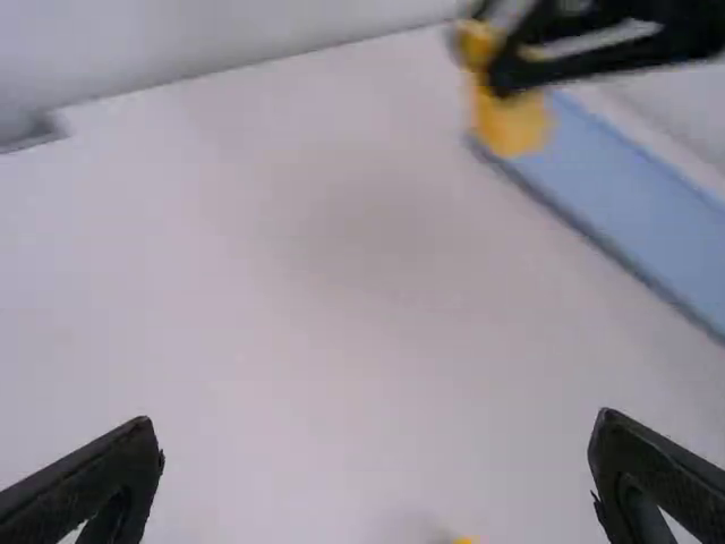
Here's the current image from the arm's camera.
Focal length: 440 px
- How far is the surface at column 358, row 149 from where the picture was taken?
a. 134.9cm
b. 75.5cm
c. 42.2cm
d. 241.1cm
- c
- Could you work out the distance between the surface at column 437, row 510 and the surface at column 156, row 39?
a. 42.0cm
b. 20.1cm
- a
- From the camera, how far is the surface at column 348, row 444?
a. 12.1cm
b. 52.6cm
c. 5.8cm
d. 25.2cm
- d
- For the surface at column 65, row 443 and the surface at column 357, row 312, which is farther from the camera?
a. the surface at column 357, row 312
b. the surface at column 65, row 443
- a
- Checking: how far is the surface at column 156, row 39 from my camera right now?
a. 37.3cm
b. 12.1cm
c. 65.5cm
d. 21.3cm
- a
